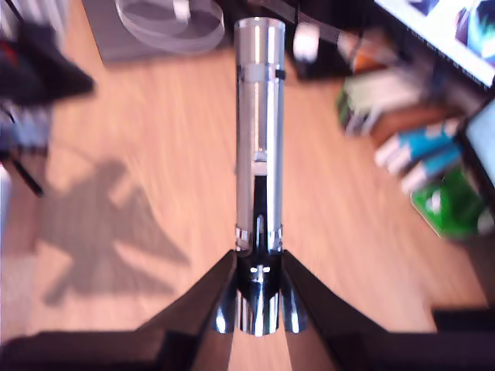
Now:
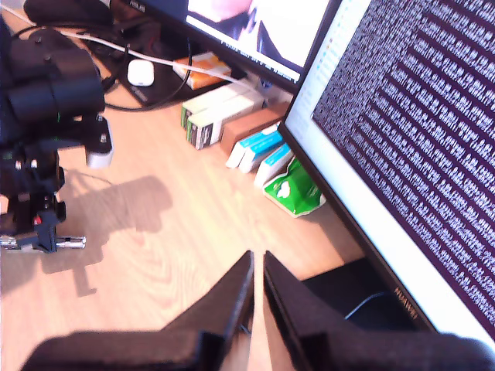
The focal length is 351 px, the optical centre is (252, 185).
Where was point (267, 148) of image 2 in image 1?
[426, 150]
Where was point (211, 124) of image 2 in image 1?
[368, 112]
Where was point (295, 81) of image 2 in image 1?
[485, 87]
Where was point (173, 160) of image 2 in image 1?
[320, 142]
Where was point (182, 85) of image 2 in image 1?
[345, 66]
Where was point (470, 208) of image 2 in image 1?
out of view
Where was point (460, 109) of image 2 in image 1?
out of view
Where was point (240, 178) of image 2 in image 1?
[386, 177]
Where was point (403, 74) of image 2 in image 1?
out of view
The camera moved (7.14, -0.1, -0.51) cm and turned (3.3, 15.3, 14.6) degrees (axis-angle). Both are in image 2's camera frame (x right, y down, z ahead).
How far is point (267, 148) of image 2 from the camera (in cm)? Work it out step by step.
Match in image 1: (426, 150)
Lens distortion: small
Without the rotation = (426, 150) rotated by (-3.3, -15.3, -14.6) degrees = (311, 145)
Parallax in x = 311 - 267 = 44 px
Pixels from centre = 311 - 252 = 59 px
Depth = (focal length · move right - pixels from centre · move ahead) / parallax = (351 · 7.14 - 59 · (-0.51)) / 44 = (2506.14 - (-30.09)) / 44 = 2536.23 / 44 = 57.6 cm
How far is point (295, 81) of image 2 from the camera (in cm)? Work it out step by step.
Match in image 1: (485, 87)
Lens distortion: small
Without the rotation = (485, 87) rotated by (-3.3, -15.3, -14.6) degrees = (342, 81)
Parallax in x = 342 - 295 = 47 px
Pixels from centre = 342 - 252 = 90 px
Depth = (focal length · move right - pixels from centre · move ahead) / parallax = (351 · 7.14 - 90 · (-0.51)) / 47 = (2506.14 - (-45.9)) / 47 = 2552.04 / 47 = 54.3 cm
